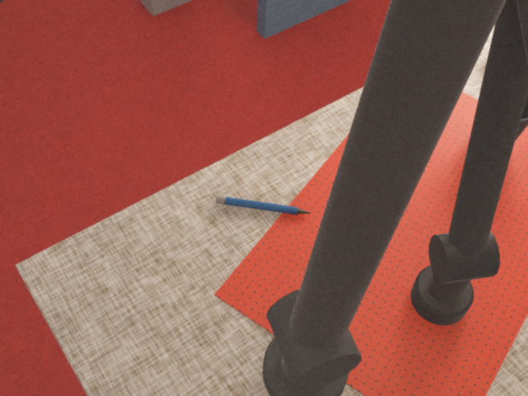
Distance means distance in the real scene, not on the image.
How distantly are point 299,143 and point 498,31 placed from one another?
0.472 m

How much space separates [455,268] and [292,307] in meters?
0.202

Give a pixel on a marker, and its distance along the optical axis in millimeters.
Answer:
[260,205], 980 millimeters

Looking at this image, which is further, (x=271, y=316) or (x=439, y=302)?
(x=439, y=302)

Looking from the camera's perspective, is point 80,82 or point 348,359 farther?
point 80,82

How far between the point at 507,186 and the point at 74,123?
1.631 m

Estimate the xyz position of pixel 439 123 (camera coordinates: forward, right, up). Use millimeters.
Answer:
(439, 113, 48)

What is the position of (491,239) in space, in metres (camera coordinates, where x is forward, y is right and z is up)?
(0.799, 0.267, -0.049)

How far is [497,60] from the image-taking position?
0.640 metres

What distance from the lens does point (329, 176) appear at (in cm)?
102.8

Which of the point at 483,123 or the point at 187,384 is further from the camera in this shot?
the point at 187,384

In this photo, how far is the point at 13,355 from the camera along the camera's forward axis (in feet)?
5.975

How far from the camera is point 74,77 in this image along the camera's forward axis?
2414 mm

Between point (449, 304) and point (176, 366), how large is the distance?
0.356 meters

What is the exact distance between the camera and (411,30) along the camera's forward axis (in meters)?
0.383

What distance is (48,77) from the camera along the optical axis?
2.406m

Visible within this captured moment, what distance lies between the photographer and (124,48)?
8.226 feet

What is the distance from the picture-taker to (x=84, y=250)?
941 mm
